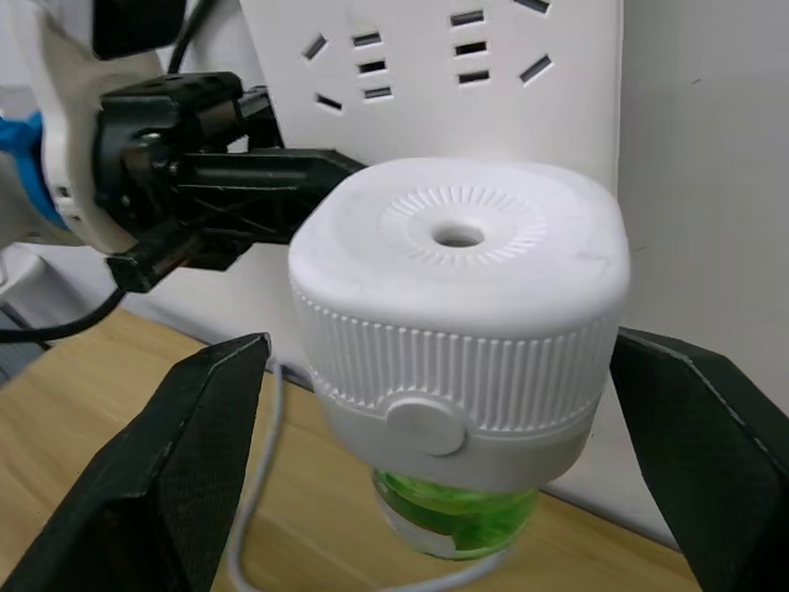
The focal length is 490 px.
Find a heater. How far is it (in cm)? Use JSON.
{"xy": [459, 315], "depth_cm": 6.7}
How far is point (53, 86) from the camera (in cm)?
13.3
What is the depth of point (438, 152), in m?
0.123
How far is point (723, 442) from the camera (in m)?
0.066
